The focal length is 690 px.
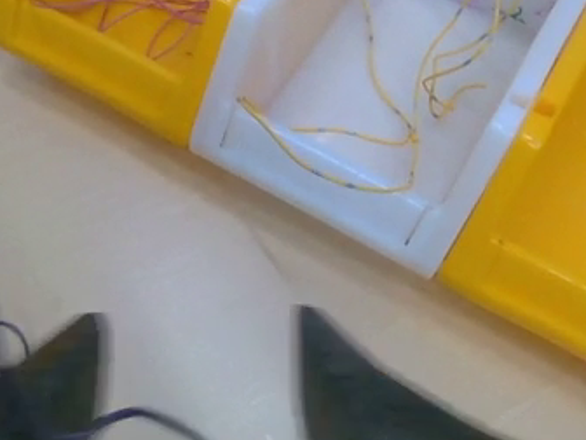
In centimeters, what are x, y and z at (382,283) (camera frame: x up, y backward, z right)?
(-2.9, -31.3, 3.9)

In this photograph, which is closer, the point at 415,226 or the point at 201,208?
the point at 415,226

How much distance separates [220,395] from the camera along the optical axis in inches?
11.25

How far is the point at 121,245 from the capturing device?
31.4 cm

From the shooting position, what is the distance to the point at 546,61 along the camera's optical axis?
27.5cm

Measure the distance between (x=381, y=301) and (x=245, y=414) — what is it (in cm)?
7.8

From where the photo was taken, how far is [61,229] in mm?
316

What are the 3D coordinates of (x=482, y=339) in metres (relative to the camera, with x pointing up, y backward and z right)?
(-0.051, -0.304, 0.080)

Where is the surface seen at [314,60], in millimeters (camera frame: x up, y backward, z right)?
(83, -366, 11)

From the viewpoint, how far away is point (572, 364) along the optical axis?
0.301 m

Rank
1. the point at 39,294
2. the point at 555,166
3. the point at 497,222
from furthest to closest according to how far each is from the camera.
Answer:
the point at 555,166 → the point at 39,294 → the point at 497,222

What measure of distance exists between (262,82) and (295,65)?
0.124ft

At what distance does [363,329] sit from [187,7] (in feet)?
0.648

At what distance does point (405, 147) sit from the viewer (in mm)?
344

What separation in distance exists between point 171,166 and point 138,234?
0.039 m

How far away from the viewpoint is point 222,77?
0.949 ft

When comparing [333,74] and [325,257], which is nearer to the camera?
[325,257]

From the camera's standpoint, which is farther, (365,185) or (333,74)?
(333,74)

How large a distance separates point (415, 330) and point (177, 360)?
10.4 centimetres

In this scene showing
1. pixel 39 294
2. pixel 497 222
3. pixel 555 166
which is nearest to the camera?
pixel 497 222

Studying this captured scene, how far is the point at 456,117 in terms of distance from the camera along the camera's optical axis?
1.160ft

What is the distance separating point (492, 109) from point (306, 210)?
0.387ft

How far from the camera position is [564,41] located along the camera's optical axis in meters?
0.281
